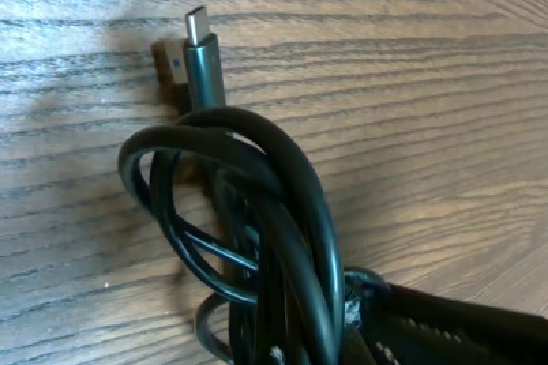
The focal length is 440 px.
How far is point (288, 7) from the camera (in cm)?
16.6
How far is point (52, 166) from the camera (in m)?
0.122
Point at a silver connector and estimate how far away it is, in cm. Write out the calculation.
Position in the image: (196, 17)
Endpoints: (195, 8), (199, 43)
Size in the image = sqrt((199 - 195)^2 + (43 - 8)^2) = 35 px
Physical size: about 1.0 cm
Distance = focal length * physical size / size in the image = 440 * 1.0 / 35 = 12.6 cm
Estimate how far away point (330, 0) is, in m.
0.180
